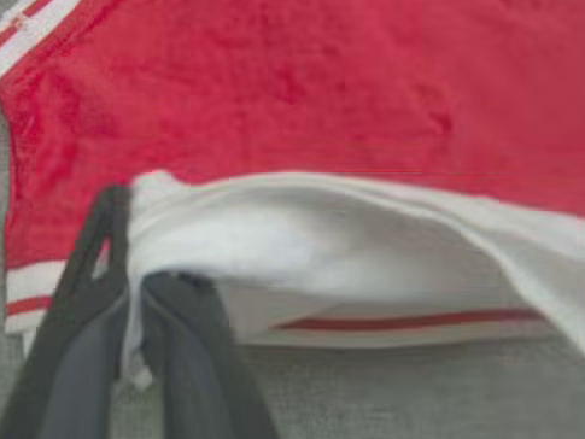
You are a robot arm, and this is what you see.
The nearer to the camera, of the point at (444, 74) and the point at (416, 435), is the point at (416, 435).
In this image, the depth of the point at (505, 124) is roughly 230 mm.
The point at (208, 106) is at a depth of 194 mm.
When the point at (48, 75) and the point at (224, 24) are compared by distance to the camera, the closer is the point at (48, 75).
The point at (65, 126) lies at roughly 173 mm from the camera.
